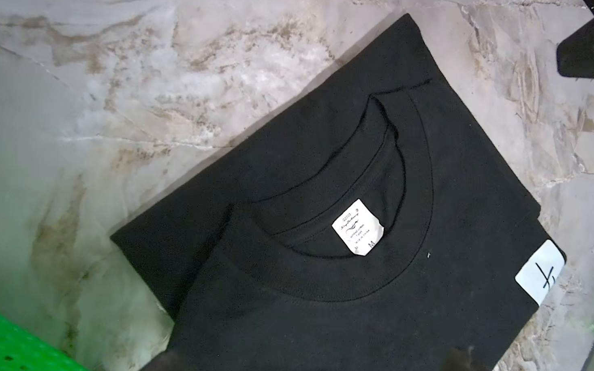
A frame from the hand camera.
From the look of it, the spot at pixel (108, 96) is 18.0 cm from the camera.
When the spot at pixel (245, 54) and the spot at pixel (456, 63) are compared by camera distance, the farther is the spot at pixel (456, 63).
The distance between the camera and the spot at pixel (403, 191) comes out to 20.2 cm.
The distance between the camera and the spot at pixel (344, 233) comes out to 18.8 cm.
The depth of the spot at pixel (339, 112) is 20.3 cm.
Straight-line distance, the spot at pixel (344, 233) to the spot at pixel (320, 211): 2.2 cm.
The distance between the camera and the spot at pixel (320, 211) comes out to 18.7 cm.
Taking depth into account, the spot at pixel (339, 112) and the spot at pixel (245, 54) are 7.8 cm apart.
